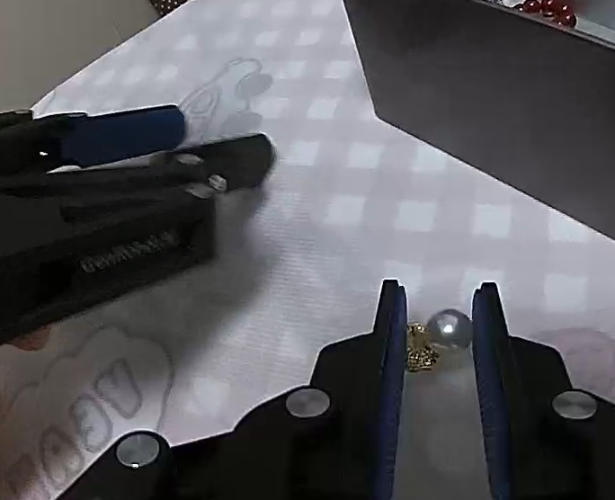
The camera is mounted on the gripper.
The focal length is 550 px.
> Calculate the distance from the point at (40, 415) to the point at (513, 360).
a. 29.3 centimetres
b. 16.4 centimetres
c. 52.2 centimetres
b
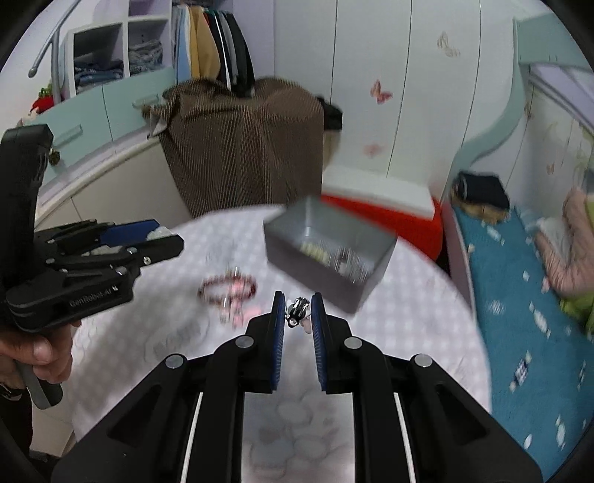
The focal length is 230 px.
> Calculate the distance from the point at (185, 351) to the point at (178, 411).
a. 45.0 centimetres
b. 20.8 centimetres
b
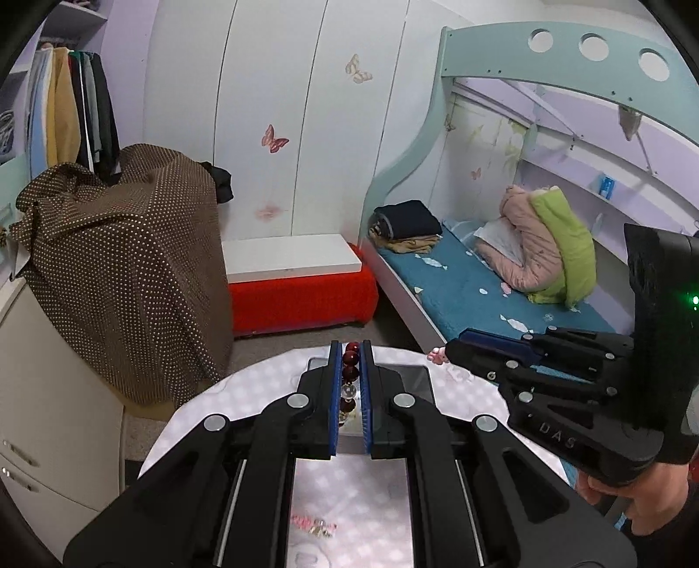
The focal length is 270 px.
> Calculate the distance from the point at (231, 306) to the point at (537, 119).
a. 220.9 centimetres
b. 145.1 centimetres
a
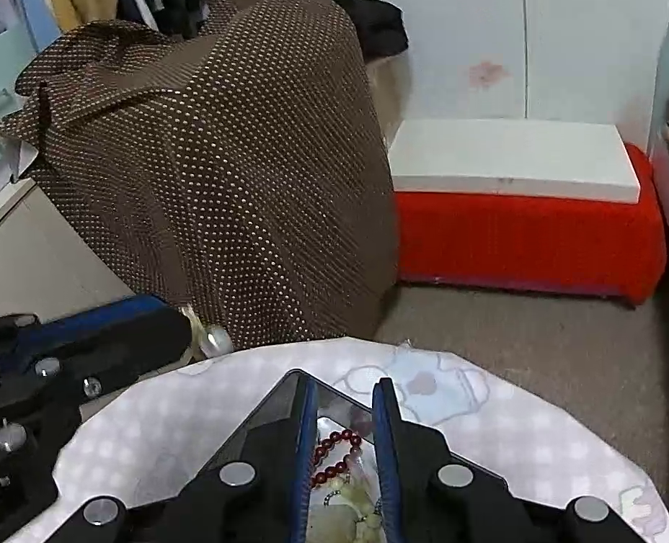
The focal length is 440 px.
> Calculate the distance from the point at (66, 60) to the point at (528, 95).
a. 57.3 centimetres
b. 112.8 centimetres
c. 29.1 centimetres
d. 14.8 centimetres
b
